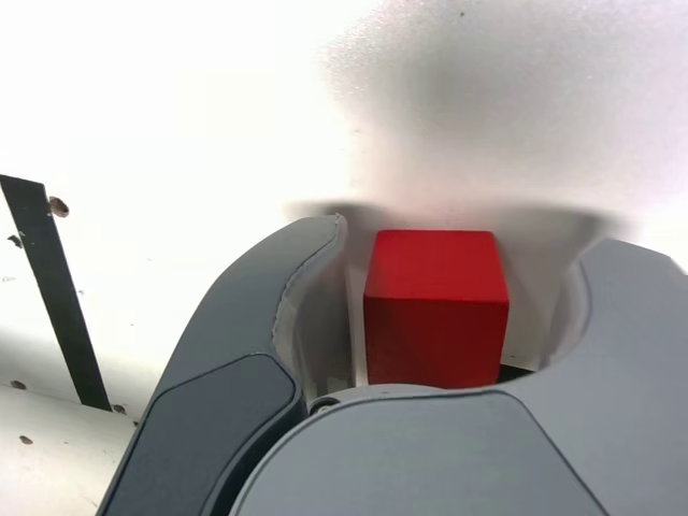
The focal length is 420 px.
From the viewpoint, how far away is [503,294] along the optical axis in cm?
11.4

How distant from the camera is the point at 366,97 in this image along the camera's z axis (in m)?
0.127

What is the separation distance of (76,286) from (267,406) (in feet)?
0.559

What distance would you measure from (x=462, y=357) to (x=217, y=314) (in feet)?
0.239

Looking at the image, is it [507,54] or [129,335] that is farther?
[129,335]

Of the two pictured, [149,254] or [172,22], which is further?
[149,254]

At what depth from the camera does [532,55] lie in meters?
0.114

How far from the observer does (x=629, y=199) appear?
13.1cm

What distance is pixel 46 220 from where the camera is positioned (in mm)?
176

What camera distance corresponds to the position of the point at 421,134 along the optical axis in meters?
0.130

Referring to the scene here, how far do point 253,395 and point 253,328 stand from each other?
0.016 m

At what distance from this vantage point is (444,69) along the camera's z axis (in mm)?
119

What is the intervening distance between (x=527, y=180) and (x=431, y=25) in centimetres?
5.5

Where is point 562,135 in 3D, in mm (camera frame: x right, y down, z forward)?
(66, -36, 124)

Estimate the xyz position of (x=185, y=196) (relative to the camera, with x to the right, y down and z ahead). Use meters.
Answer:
(-0.058, -0.023, 0.157)

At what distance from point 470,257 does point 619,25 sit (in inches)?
2.80

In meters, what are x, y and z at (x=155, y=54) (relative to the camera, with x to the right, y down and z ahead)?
(-0.058, -0.064, 0.130)

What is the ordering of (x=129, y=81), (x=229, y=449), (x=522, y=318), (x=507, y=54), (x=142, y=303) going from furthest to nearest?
1. (x=142, y=303)
2. (x=522, y=318)
3. (x=129, y=81)
4. (x=507, y=54)
5. (x=229, y=449)

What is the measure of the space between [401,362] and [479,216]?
5.6 cm

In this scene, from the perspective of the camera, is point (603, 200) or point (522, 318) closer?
point (603, 200)

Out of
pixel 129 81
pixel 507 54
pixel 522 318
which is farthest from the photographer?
pixel 522 318

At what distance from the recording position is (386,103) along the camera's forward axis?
0.127 m

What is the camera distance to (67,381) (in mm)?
240
